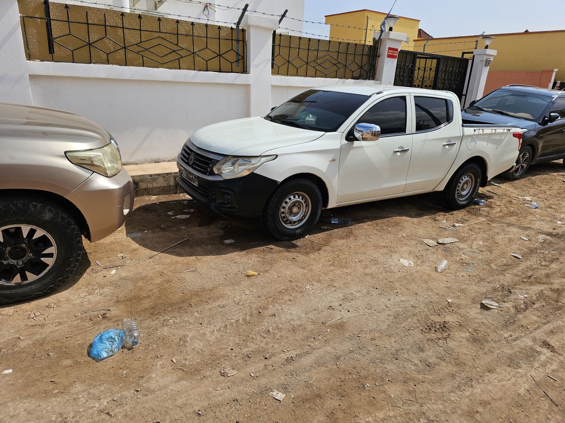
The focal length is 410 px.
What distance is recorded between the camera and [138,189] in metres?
6.14

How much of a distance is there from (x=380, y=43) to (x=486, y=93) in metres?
17.5

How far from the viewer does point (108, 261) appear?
4188 mm

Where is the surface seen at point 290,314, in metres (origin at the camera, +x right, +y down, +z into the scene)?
(0.07, 0.89, 3.50)

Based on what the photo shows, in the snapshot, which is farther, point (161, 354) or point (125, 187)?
point (125, 187)

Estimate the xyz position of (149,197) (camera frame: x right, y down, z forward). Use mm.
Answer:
(-2033, -212, 6215)

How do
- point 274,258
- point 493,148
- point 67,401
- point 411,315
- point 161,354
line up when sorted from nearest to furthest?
point 67,401 → point 161,354 → point 411,315 → point 274,258 → point 493,148

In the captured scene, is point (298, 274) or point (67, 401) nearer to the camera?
point (67, 401)

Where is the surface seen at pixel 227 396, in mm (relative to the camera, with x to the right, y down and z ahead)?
(-351, 1177, 2592)

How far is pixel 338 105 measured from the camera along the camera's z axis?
5273mm

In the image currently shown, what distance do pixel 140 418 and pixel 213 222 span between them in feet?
10.4

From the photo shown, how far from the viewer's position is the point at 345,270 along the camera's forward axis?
4340 millimetres

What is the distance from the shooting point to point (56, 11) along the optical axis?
601cm

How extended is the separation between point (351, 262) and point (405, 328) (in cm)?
122

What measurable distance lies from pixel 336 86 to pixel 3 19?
15.0 feet

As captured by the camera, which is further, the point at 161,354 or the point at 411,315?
the point at 411,315

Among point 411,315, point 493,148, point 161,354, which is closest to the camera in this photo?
point 161,354

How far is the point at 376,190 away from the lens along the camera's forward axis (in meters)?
5.37

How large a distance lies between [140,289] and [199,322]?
0.77 m

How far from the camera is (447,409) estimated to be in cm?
262

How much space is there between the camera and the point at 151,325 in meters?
3.22

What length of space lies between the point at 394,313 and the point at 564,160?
31.2ft

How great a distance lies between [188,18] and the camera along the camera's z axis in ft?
37.3
